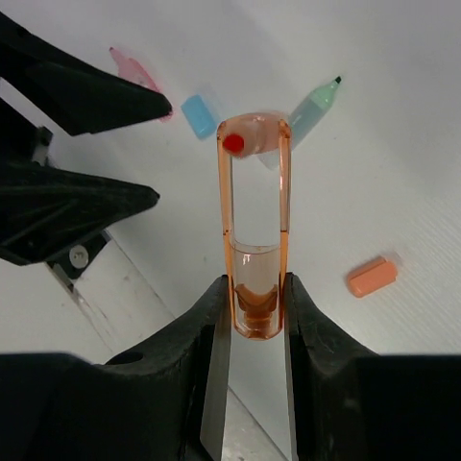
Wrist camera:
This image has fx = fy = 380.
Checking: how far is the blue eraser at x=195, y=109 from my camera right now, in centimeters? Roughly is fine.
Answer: 38 cm or so.
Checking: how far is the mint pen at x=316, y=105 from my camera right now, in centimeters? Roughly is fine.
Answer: 34 cm or so.
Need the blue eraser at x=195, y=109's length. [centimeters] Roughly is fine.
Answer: It's 4 cm long.
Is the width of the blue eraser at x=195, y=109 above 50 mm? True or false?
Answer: false
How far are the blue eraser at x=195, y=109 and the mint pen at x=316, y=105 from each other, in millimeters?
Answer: It's about 124 mm.
